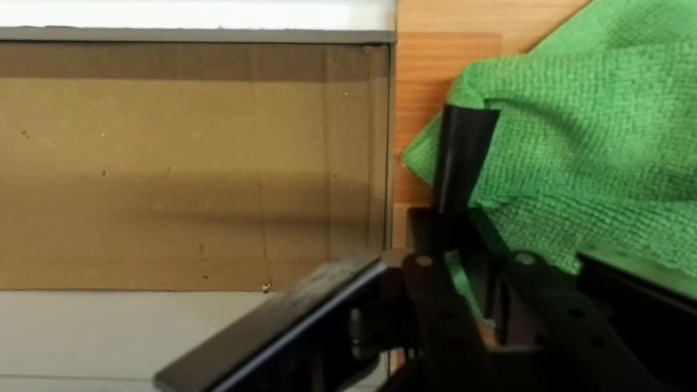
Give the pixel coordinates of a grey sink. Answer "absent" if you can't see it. absent
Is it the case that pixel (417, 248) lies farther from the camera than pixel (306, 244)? no
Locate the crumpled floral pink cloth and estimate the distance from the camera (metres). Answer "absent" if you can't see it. absent
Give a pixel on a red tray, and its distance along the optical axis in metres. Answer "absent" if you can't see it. absent
